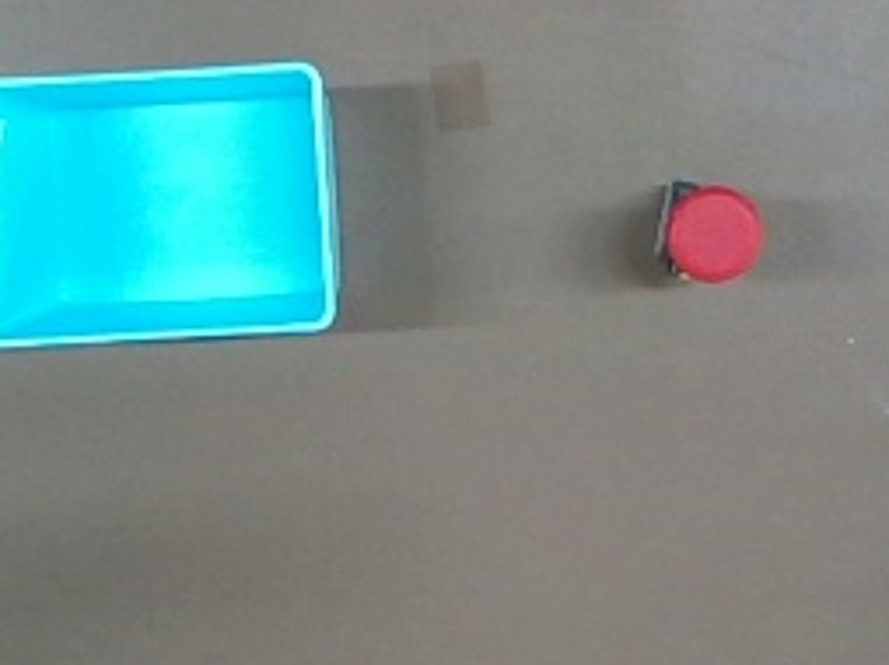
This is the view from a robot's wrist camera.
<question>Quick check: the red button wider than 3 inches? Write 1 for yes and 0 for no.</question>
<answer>0</answer>
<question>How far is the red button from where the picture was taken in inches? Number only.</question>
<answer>21.3</answer>
